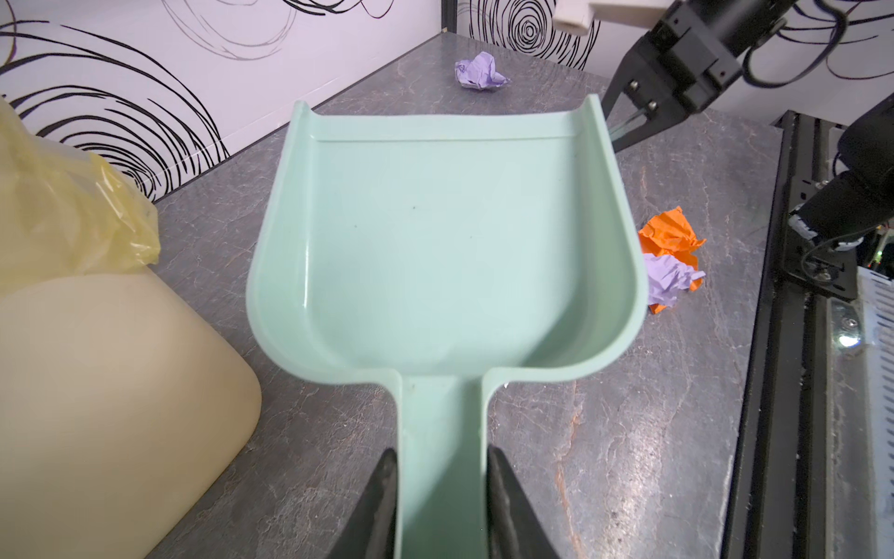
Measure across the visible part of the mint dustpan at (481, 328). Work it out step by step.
Physical size ≈ 12.2 cm
Edge pixels: (254, 334), (640, 324)
Size in the image = sqrt((640 - 254)^2 + (334 - 324)^2) = 386 px
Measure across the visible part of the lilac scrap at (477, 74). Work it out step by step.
Physical size ≈ 7.1 cm
Edge pixels: (459, 82), (495, 67)
Size in the image = sqrt((495 - 459)^2 + (82 - 67)^2) = 39 px
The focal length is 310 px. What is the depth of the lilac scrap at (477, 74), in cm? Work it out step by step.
Depth = focal length * physical size / size in the image = 310 * 7.1 / 39 = 56.4 cm
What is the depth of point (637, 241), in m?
0.11
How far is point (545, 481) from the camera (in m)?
0.26
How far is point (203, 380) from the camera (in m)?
0.21
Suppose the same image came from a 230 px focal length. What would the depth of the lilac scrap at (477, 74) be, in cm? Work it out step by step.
Depth = focal length * physical size / size in the image = 230 * 7.1 / 39 = 41.9 cm
